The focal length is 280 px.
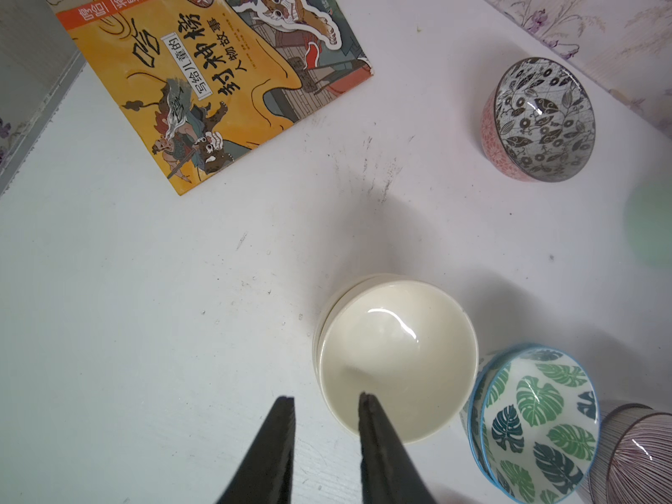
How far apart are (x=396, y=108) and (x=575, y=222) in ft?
0.831

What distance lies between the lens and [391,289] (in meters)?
0.205

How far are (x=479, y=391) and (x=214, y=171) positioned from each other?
29.4 cm

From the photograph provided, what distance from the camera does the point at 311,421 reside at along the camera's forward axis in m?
0.268

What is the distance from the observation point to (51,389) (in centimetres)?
22.4

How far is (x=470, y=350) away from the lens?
202 mm

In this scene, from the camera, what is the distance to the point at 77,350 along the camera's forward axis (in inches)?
9.03

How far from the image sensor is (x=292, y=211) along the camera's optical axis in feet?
0.904

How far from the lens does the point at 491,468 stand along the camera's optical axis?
234mm

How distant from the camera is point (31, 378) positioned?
22.1 cm

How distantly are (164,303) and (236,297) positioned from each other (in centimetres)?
6.1

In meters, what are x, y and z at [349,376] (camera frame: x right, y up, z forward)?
(0.011, -0.097, 0.237)

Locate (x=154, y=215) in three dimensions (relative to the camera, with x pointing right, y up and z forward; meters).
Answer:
(-0.162, 0.031, 0.248)

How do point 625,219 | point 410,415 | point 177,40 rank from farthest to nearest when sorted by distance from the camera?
point 625,219 > point 177,40 > point 410,415

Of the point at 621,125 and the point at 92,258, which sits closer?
the point at 92,258

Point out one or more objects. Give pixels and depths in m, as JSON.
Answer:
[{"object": "glossy cream-white bowl", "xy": [397, 353], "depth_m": 0.247}]

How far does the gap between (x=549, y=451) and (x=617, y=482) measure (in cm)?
10.0

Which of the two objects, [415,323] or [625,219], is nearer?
[415,323]
